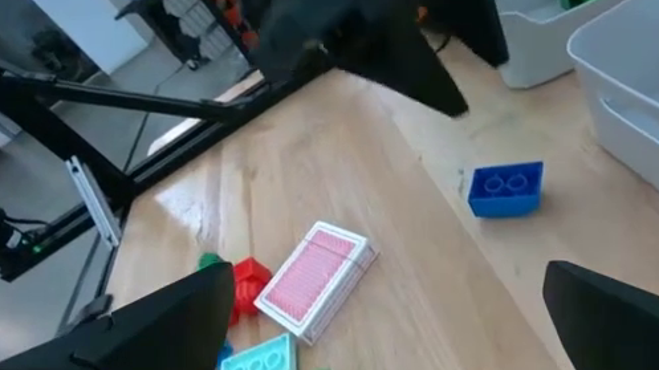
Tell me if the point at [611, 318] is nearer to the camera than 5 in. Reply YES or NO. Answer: YES
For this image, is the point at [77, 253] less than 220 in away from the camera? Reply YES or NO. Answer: YES
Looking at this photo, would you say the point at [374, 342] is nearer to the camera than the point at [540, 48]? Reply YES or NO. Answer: YES
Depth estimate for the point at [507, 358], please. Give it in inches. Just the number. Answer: 9.1
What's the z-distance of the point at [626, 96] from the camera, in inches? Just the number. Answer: 8.5
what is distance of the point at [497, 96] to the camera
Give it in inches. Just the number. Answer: 15.6
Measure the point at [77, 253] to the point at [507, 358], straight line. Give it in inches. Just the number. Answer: 126.5
